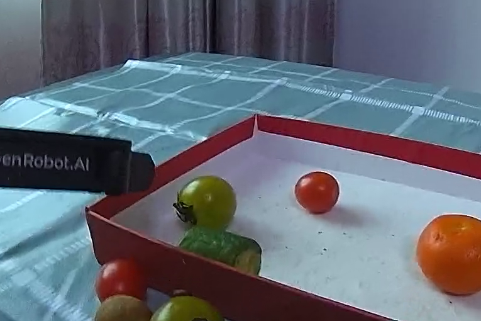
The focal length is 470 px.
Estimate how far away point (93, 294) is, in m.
0.223
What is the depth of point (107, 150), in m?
0.153
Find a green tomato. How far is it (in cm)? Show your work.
Pixel: (205, 202)
Endpoints: (177, 194), (236, 207)
Apparent size = sqrt((236 - 177)**2 + (207 - 194)**2) = 60 px
True size ~ 3.5 cm
Depth = focal length * true size / apparent size = 470 * 3.5 / 60 = 27.4 cm
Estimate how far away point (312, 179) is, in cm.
29.5
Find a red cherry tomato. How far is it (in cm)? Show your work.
Pixel: (317, 191)
Endpoints: (294, 192), (339, 192)
Apparent size = 339 - 294 = 45 px
True size ~ 2.8 cm
Depth = focal length * true size / apparent size = 470 * 2.8 / 45 = 29.2 cm
